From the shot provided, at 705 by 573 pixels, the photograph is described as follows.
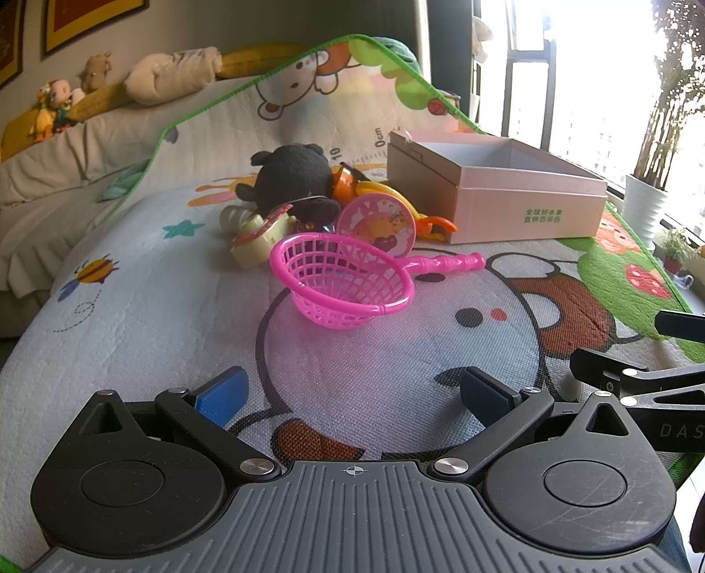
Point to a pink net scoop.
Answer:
(347, 281)

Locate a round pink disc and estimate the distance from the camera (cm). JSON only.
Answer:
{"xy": [376, 223], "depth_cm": 22.6}

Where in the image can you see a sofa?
(65, 145)

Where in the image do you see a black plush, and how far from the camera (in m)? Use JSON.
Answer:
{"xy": [292, 175], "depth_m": 0.270}

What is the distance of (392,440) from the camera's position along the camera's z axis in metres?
0.13

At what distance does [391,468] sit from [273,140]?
782 mm

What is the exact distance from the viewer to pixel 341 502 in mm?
51

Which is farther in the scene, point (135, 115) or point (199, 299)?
point (135, 115)

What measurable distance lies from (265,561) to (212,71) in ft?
4.46

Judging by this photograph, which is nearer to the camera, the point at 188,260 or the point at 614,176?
the point at 188,260

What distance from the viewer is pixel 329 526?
0.147 feet

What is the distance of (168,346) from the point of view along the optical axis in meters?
0.17

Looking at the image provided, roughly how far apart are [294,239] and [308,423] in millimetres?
98

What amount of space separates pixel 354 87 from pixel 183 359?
2.180 feet

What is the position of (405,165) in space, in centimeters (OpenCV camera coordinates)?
(5.8, -14.1, 35.2)

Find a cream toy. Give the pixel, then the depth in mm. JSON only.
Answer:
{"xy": [258, 242], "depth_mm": 229}

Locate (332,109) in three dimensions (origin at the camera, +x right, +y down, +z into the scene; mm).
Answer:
(-48, -399, 646)

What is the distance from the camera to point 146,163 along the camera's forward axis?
744mm

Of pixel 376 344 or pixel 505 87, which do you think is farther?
pixel 505 87

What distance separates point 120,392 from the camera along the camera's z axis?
14.2 cm

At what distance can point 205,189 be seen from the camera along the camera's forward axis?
412 mm

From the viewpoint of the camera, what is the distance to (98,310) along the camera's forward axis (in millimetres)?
192
